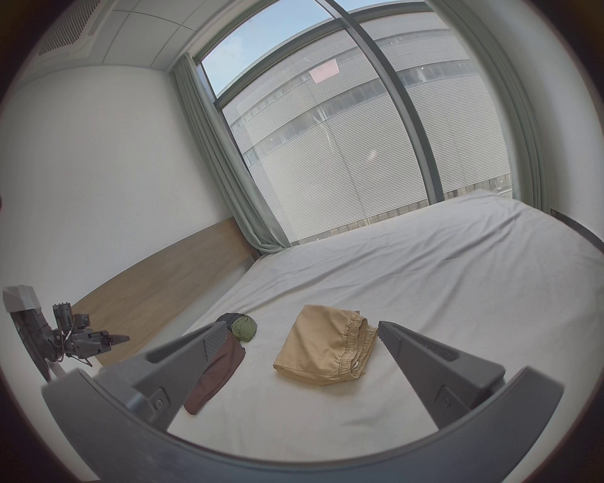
The distance between the camera and the spot at pixel [411, 182] comes out to 105 cm.
The spot at pixel [297, 376] appears at a camera distance of 34 cm.
The image puts the spot at pixel [204, 153] at a depth of 131 cm.
The distance separating the spot at pixel [173, 291] and the spot at pixel [411, 182] is roughly 181 cm.
Of the spot at pixel [411, 205] and the spot at pixel [173, 291], the more distant from the viewpoint is the spot at pixel [411, 205].
The camera is separated from the spot at pixel [392, 171] by 108 cm.
Measured in 3D, the distance from the spot at pixel [171, 143] to the spot at pixel [411, 205] is 209 cm.
The distance from the camera to the spot at pixel [171, 143] is 107 cm.
